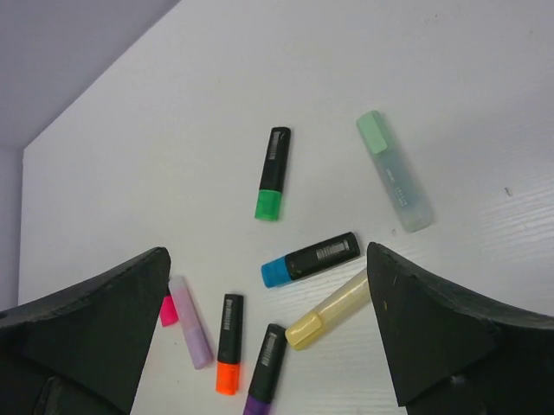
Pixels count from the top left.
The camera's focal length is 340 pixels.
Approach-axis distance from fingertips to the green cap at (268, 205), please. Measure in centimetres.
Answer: 16 centimetres or so.
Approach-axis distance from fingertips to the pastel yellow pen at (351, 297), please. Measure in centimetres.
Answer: 5 centimetres or so.
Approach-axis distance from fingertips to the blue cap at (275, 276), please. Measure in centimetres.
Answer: 9 centimetres or so.
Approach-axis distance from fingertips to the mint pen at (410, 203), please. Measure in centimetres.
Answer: 11 centimetres or so.
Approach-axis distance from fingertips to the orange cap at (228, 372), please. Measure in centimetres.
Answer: 2 centimetres or so.
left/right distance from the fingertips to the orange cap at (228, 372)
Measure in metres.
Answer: Around 0.05 metres to the left.
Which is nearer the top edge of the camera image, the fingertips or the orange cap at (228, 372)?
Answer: The fingertips are nearer the top of the camera image than the orange cap at (228, 372).
